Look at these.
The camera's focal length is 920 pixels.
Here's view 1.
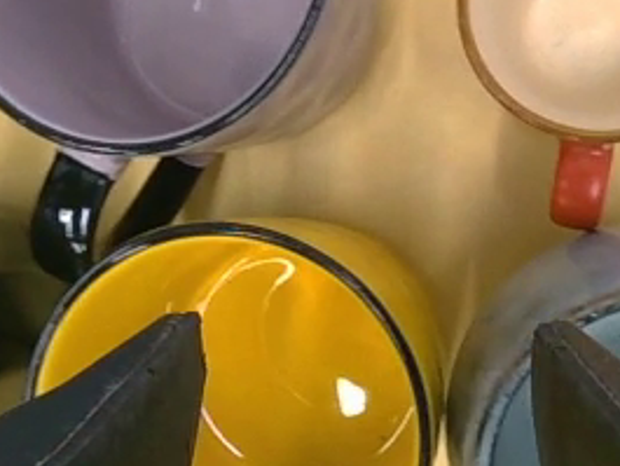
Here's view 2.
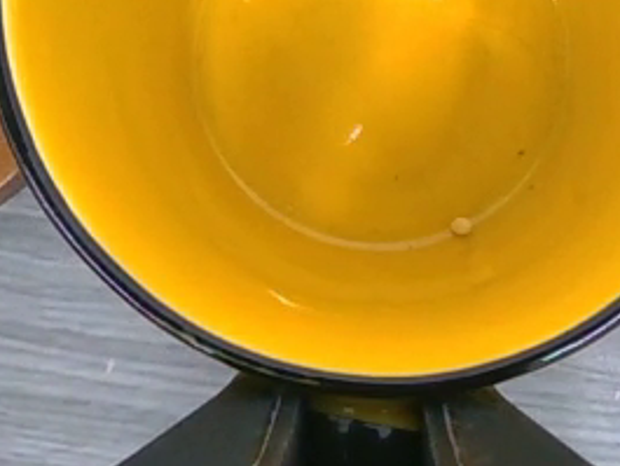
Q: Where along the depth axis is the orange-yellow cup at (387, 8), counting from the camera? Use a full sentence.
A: From where the picture was taken, the orange-yellow cup at (387, 8) is about 0.133 m away.
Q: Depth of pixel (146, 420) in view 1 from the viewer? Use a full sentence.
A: Seen from the camera, pixel (146, 420) in view 1 lies at a depth of 0.115 m.
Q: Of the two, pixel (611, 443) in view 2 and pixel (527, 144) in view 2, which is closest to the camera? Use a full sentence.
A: In the comparison between pixel (611, 443) in view 2 and pixel (527, 144) in view 2, the closer to the camera is pixel (527, 144) in view 2.
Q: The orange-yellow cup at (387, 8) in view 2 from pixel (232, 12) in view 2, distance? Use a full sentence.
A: Between the orange-yellow cup at (387, 8) in view 2 and pixel (232, 12) in view 2, the distance is 0.022 m.
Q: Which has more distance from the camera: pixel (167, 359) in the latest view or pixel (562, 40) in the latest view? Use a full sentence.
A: Of the two, pixel (562, 40) in the latest view and pixel (167, 359) in the latest view, the farther is pixel (167, 359) in the latest view.
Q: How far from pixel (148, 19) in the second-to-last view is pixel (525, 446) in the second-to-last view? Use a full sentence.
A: The straight-line distance between pixel (525, 446) in the second-to-last view and pixel (148, 19) in the second-to-last view is 0.160 m.
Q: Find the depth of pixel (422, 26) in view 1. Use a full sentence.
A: The range from the camera to pixel (422, 26) in view 1 is 0.261 m.
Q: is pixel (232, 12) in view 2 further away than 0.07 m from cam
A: Yes
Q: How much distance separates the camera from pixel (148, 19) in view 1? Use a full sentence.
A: Pixel (148, 19) in view 1 has a depth from the camera of 0.270 m.
